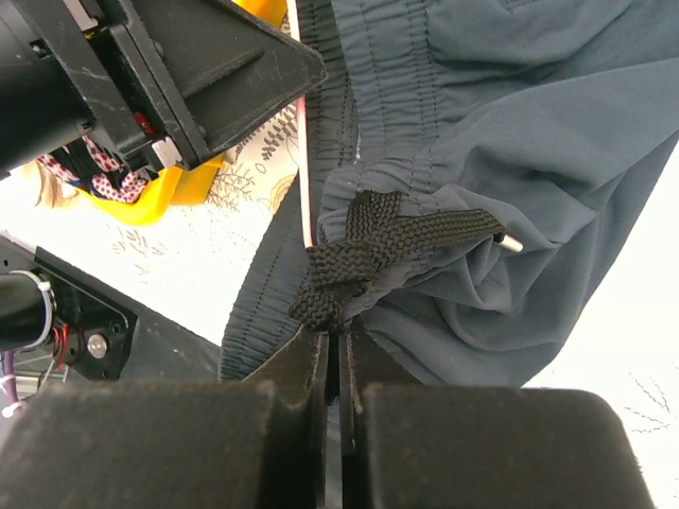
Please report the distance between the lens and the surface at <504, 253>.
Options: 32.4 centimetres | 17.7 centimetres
17.7 centimetres
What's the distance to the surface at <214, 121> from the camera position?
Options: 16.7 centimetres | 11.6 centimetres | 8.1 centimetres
16.7 centimetres
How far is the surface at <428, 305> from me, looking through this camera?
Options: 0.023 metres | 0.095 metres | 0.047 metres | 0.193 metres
0.193 metres
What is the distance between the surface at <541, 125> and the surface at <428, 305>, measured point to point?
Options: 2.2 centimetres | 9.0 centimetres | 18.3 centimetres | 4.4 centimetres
9.0 centimetres
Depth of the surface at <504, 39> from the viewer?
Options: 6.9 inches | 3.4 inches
6.9 inches
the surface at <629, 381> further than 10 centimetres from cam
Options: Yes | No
Yes
